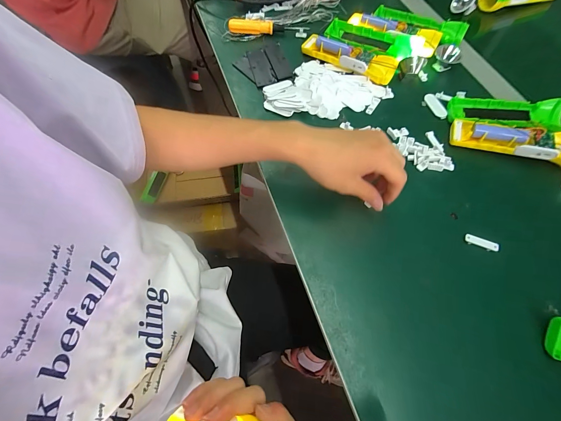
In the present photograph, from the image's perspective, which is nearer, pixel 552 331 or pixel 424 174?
pixel 552 331

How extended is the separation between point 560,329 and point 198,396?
1.178 feet

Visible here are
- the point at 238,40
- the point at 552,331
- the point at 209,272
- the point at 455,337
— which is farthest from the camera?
the point at 238,40

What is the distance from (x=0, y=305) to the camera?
0.153m

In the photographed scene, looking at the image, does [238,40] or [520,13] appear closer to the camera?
[238,40]

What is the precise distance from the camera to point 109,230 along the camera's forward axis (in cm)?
22.3

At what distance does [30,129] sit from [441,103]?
0.509 metres

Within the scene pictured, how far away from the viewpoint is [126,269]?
23.9 cm

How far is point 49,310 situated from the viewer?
0.181 m

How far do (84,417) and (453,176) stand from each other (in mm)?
480

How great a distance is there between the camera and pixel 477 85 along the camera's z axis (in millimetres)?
449

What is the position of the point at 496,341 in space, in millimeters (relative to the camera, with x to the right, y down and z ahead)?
(249, 151, 309)

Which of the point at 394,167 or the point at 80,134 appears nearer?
the point at 80,134

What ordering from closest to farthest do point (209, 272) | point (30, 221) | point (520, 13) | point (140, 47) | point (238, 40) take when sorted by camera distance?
point (30, 221)
point (209, 272)
point (238, 40)
point (520, 13)
point (140, 47)

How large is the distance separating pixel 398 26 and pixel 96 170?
531 millimetres

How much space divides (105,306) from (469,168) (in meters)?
0.470

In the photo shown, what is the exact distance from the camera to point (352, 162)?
0.909 ft

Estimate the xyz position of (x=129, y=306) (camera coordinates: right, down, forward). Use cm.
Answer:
(-15.0, 9.5, 26.6)

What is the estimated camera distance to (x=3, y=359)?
160 mm

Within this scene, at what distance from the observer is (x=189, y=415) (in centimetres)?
20.9

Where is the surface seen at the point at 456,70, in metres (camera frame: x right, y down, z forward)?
(0.303, -0.242, 0.463)

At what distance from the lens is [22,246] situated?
0.163 m

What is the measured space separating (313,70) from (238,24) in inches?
7.02
